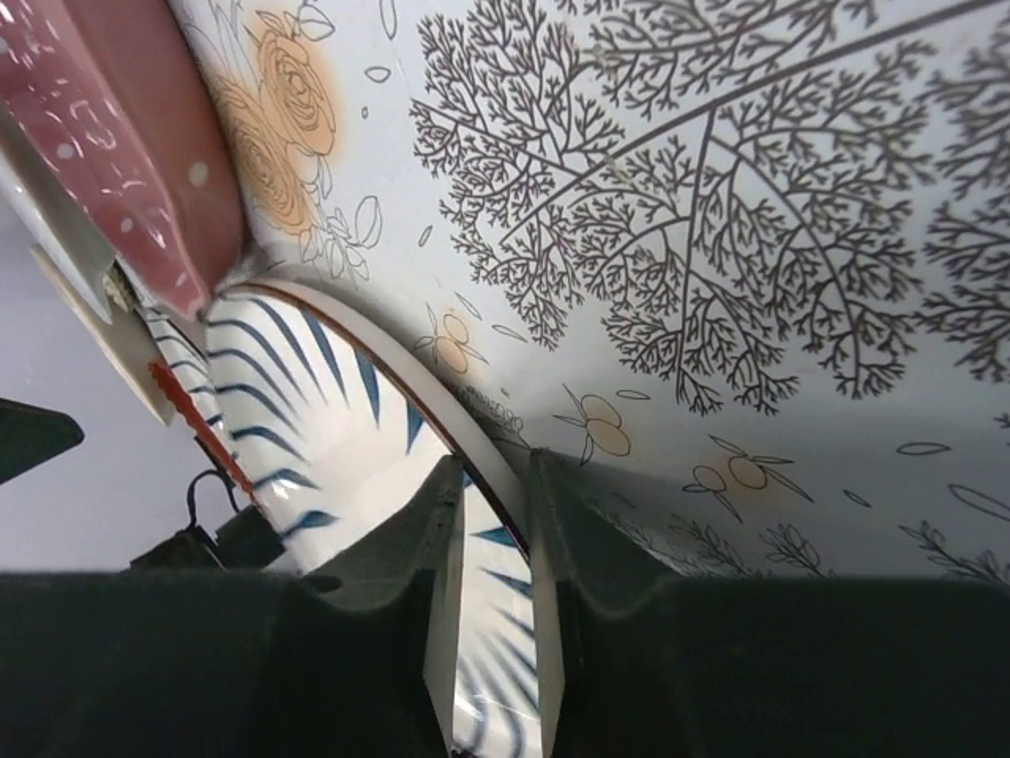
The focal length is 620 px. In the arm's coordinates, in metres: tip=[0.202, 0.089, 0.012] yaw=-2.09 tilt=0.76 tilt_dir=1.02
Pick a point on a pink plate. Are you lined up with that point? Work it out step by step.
Pink plate: pixel (103, 90)
Going straight down, the gripper lands at: (499, 465)
Offset right in the picture ≈ -0.114 m
Offset up in the picture ≈ 0.062 m
Picture right, in the arm's axes = (cos(yaw), sin(yaw)) = (cos(-2.09), sin(-2.09)) = (-0.496, -0.868)
Picture up, in the arm's axes = (-sin(yaw), cos(yaw)) = (0.868, -0.496)
Move = offset right * picture right + offset up * picture up = -0.114 * (-0.496, -0.868) + 0.062 * (0.868, -0.496) = (0.110, 0.068) m
Target = tip + move = (0.202, 0.089) + (0.110, 0.068) = (0.312, 0.157) m
Distance to move = sqrt(0.110^2 + 0.068^2) = 0.129 m
Lined up (within 0.02 m)? 0.129 >= 0.02, so no
